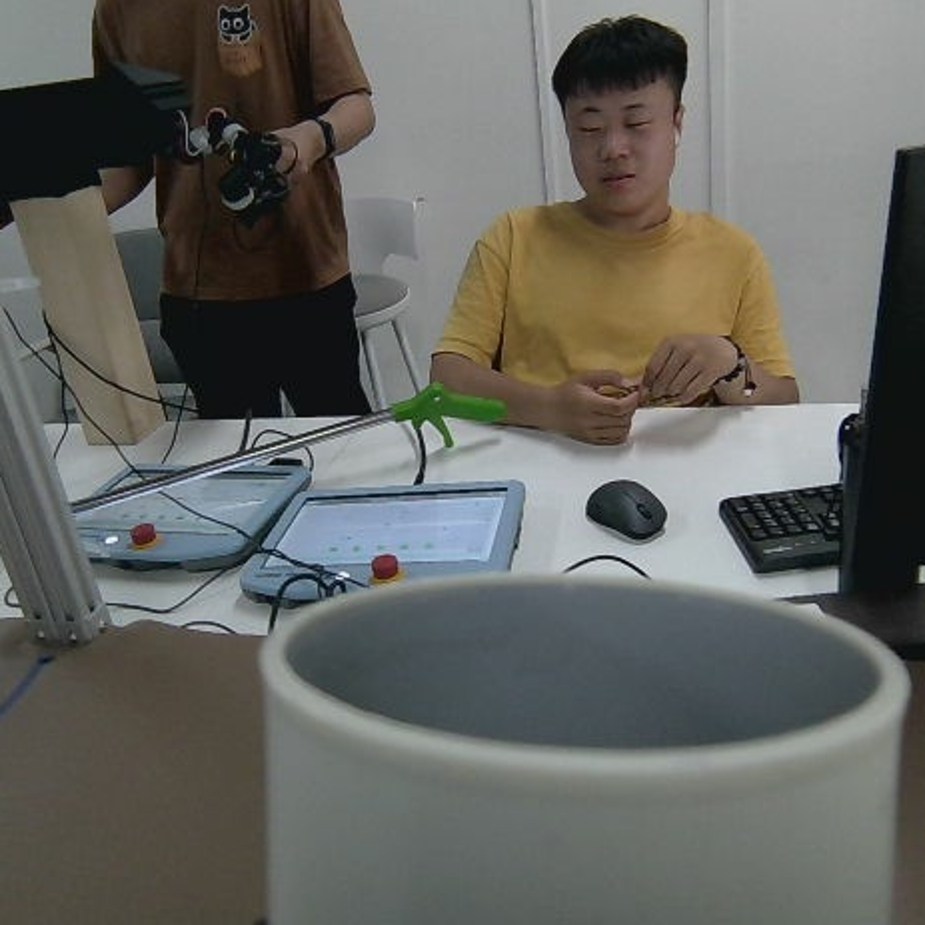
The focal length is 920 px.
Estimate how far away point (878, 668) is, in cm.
14.2
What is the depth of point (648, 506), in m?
1.05
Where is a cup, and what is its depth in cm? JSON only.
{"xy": [704, 814], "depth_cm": 9.7}
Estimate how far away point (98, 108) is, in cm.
126.3
